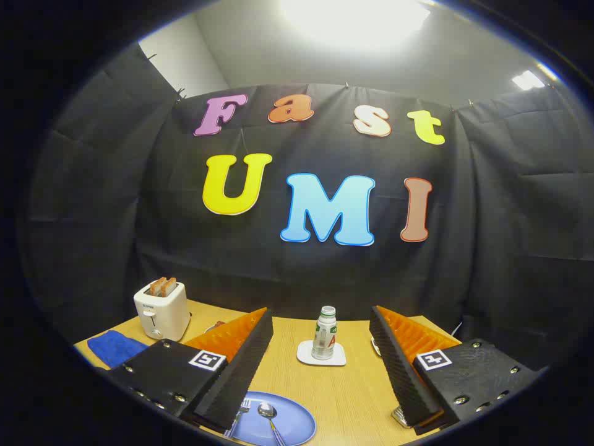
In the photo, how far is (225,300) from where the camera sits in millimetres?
767

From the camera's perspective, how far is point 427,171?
0.70 metres

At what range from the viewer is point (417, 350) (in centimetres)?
7.0

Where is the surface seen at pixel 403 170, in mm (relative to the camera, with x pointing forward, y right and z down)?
(709, 417, -248)

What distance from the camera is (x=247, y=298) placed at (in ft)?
2.49

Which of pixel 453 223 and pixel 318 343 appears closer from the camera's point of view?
pixel 318 343

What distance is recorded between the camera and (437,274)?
66.9 centimetres

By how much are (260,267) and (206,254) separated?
0.802 ft

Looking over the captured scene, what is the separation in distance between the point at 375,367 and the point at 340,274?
41.7 cm

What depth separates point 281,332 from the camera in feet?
1.98

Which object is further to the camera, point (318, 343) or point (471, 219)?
point (471, 219)

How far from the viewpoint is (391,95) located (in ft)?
2.36

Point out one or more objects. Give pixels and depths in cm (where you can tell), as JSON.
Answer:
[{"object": "fork", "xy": [242, 409]}, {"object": "blue cloth", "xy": [113, 347]}, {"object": "blue plate", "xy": [292, 421]}, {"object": "spoon", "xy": [268, 414]}, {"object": "white coaster", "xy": [305, 354], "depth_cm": 45.5}, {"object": "white toaster", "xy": [161, 308], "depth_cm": 40.6}]

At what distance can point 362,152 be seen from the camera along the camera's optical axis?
72.6 centimetres

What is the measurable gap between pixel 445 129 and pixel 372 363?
113.7 centimetres

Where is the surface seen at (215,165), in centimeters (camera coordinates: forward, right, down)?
(77.7, -34.8, -27.5)

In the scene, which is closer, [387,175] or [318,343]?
[318,343]

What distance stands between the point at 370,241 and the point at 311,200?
10.97 inches
